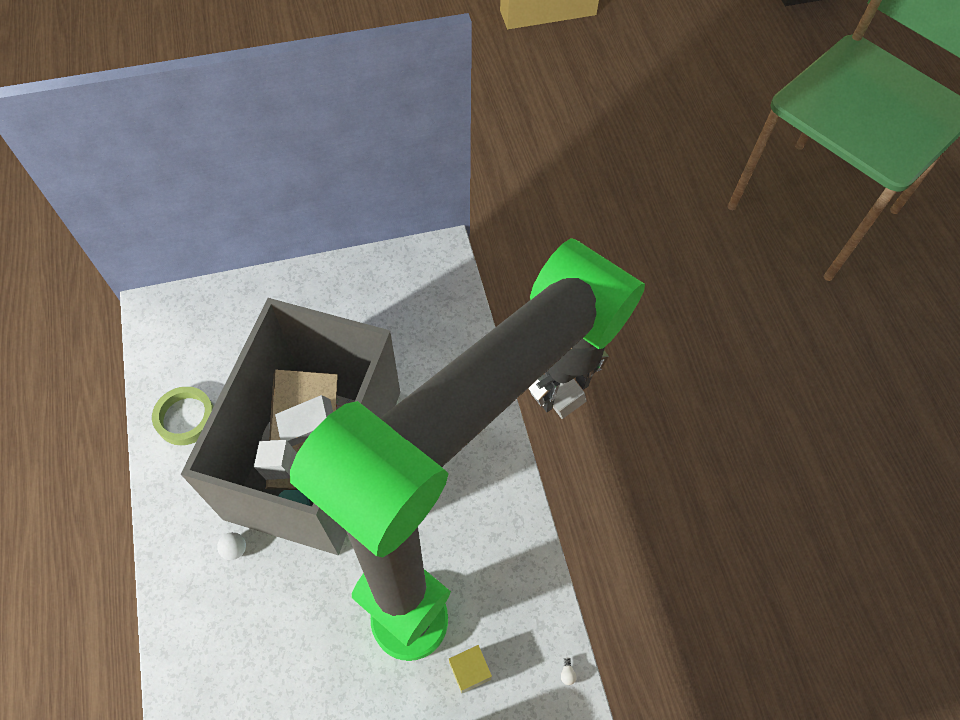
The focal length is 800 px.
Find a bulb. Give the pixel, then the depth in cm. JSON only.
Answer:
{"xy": [568, 672], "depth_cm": 118.3}

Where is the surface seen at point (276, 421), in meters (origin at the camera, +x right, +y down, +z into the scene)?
(-0.307, 0.093, 1.214)

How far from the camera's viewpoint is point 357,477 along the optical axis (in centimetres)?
62.5

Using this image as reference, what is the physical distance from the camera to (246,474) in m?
1.325

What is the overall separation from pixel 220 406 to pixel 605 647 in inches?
49.83

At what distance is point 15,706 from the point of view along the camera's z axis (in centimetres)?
191.5

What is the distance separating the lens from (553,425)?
227.5 cm

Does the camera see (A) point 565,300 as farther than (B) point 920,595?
No

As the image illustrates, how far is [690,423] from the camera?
228.5cm

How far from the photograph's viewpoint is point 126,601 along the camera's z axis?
79.98 inches

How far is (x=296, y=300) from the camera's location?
4.914 ft

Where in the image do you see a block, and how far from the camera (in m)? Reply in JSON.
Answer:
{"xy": [302, 419], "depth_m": 1.178}

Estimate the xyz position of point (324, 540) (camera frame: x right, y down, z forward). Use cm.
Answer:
(-23.4, 27.2, 121.0)

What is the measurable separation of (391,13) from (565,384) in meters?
2.382

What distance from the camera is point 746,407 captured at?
231.1cm

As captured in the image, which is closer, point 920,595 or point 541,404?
point 541,404

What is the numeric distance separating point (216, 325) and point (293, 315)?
29.3cm

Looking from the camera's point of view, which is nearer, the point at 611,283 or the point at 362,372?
the point at 611,283

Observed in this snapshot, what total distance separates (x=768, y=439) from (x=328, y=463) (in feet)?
6.189
